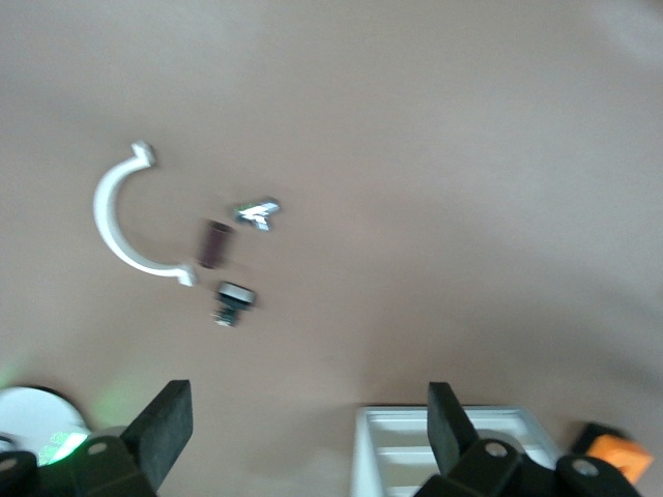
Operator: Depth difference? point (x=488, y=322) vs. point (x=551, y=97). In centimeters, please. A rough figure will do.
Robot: 12 cm
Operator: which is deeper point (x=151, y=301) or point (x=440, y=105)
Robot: point (x=151, y=301)
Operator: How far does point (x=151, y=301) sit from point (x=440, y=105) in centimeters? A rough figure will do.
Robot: 49 cm
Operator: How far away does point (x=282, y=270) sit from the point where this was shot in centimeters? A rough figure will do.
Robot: 59 cm
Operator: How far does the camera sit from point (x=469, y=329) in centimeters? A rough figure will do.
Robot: 64 cm
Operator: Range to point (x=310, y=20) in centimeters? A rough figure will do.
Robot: 48 cm
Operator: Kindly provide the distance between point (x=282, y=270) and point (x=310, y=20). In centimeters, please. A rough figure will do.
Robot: 33 cm
